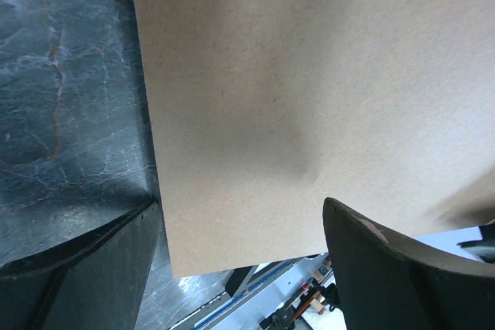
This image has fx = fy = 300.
estimated depth of the brown backing board seen at (350,101) - 13.3 cm.
TCP lateral offset to the brown backing board seen at (350,101) - 5.0 cm right.
